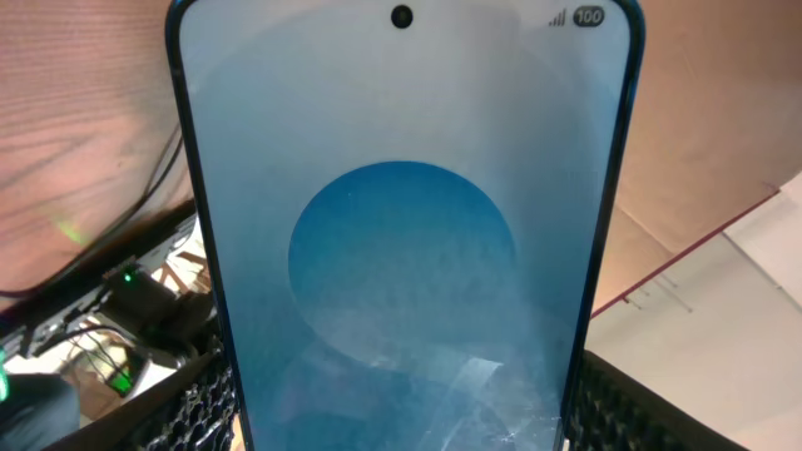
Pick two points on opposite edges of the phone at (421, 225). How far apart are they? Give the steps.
Physical span ≈ 7.6 cm
Edges: (201, 225), (607, 225)
Span in pixels = 607 - 201 = 406 px
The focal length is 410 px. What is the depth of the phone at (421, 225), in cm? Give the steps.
Distance = focal length · physical span / span in pixels = 410 · 7.6 / 406 = 7.7 cm
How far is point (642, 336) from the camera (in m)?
3.005
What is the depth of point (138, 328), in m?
0.461
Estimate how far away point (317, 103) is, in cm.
6.9
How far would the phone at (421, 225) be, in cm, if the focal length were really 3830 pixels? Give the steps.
Distance = focal length · physical span / span in pixels = 3830 · 7.6 / 406 = 71.7 cm
